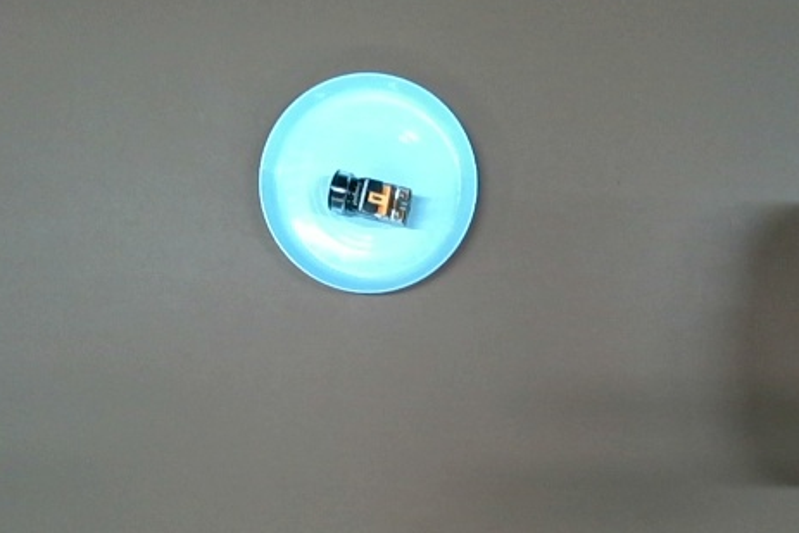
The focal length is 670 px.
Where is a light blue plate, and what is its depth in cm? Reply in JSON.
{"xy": [371, 125], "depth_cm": 58.1}
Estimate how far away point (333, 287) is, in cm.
59.3
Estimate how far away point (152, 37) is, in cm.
57.6
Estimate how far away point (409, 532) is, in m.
0.606
